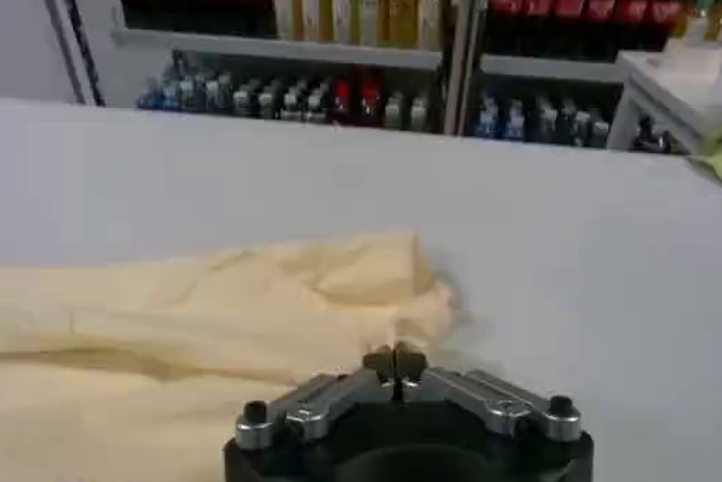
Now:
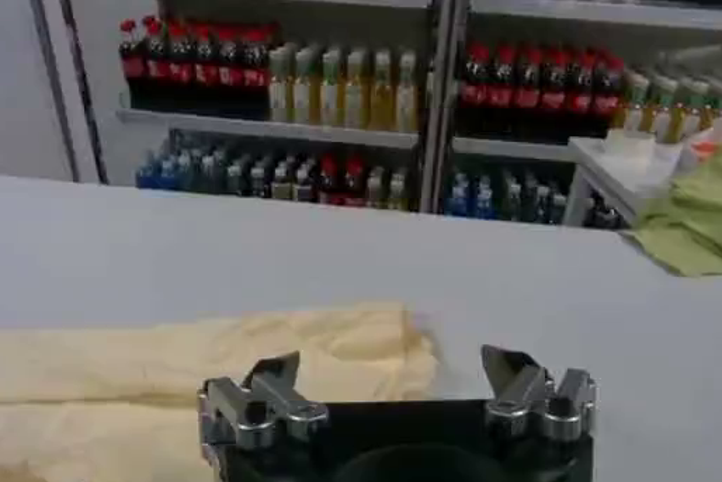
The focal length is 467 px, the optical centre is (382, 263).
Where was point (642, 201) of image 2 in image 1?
[711, 123]
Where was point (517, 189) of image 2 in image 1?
[553, 115]
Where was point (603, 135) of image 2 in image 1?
[660, 48]
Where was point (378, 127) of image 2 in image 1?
[397, 44]
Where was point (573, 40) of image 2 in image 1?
out of view
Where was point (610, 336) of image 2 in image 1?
[683, 287]
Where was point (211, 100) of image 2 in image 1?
[212, 15]
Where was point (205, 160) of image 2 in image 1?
[209, 86]
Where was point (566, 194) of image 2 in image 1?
[610, 121]
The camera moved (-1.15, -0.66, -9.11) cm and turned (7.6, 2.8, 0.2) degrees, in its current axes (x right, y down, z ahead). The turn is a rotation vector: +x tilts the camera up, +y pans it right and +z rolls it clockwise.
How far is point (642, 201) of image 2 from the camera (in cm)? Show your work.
Match in image 1: (711, 123)
Lens distortion: small
With the camera's turn undone = (711, 123) rotated by (-7.6, -2.8, -0.2) degrees = (669, 191)
Shift in x = 669 - 642 = 27 px
Pixels from centre = 669 - 382 = 287 px
Depth = (focal length × move right - pixels from centre × move ahead) / shift = (467 × (-1.15) - 287 × (-9.11)) / 27 = (-537.05 - (-2614.57)) / 27 = 2077.52 / 27 = 76.9 cm
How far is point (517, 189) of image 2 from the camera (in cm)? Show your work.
Match in image 1: (553, 115)
Lens distortion: small
With the camera's turn undone = (553, 115) rotated by (-7.6, -2.8, -0.2) degrees = (522, 182)
Shift in y = 182 - 189 = -7 px, too small to triangulate
Estimated depth ≈ 136.3 cm
